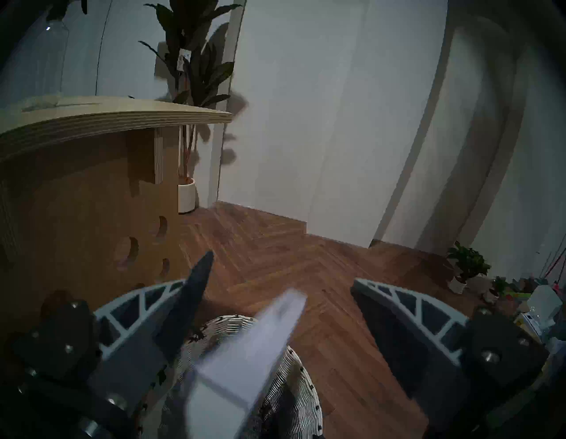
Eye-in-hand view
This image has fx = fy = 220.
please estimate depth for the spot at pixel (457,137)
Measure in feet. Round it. Roughly 4 feet
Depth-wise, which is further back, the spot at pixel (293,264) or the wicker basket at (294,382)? The spot at pixel (293,264)
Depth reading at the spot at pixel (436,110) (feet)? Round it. Roughly 4 feet
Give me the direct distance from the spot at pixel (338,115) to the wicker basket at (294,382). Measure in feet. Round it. Roughly 4 feet
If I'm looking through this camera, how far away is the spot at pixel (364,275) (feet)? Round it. Roughly 4 feet
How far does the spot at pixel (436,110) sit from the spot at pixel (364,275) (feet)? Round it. Roughly 4 feet
